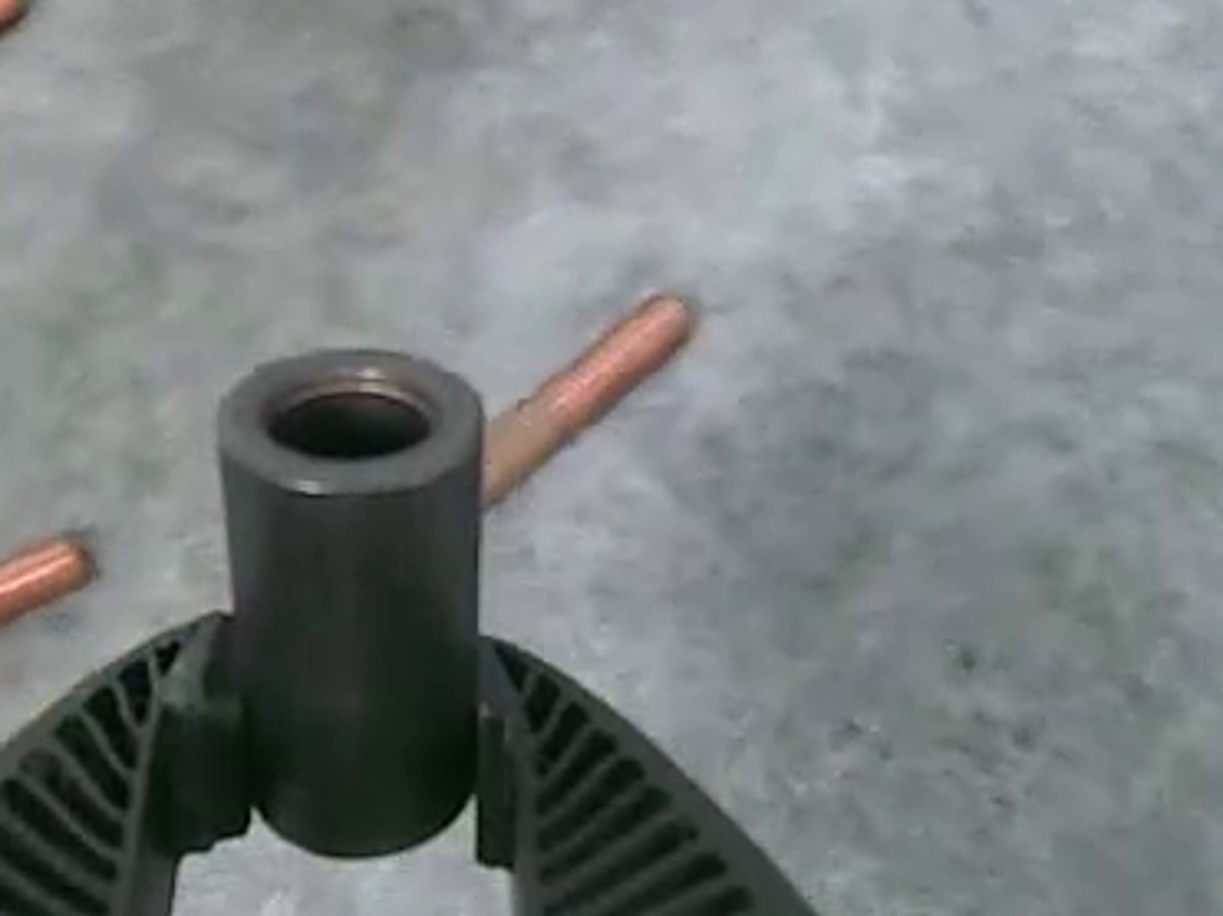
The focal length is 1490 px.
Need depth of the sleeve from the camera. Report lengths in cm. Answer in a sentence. The distance between the camera and the sleeve comes out to 10.7 cm.
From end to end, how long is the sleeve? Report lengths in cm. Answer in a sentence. The overall length of the sleeve works out to 4.2 cm.
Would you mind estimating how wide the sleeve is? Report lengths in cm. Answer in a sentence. A gripper closing on the sleeve needs an opening of about 1.9 cm.
